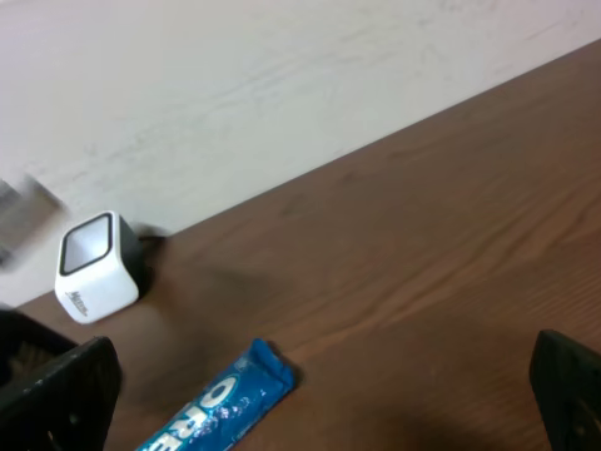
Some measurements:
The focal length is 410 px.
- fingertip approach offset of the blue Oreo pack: 12.2 centimeters
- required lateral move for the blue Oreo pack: left
